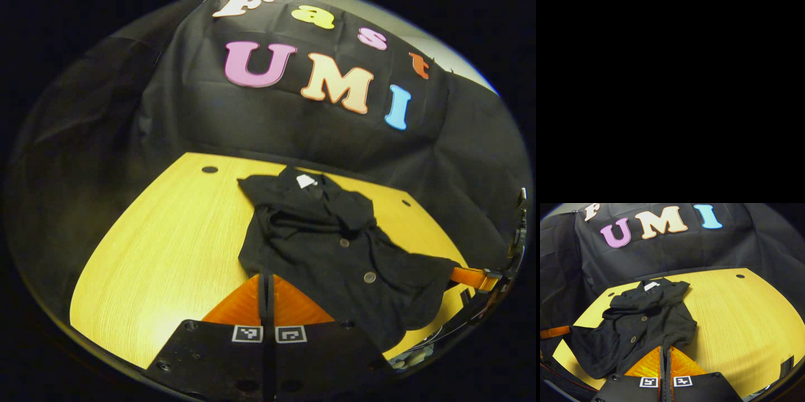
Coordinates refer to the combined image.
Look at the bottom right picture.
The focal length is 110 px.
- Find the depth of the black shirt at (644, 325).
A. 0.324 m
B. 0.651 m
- A. 0.324 m
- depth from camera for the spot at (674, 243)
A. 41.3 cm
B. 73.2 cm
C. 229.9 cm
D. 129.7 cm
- B. 73.2 cm
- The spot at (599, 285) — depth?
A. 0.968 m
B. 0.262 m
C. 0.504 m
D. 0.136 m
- A. 0.968 m
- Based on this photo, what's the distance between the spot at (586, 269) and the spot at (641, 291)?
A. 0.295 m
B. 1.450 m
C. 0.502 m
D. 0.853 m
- D. 0.853 m
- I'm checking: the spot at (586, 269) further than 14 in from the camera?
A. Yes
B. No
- A. Yes
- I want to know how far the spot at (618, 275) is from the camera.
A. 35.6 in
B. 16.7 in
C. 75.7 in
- A. 35.6 in
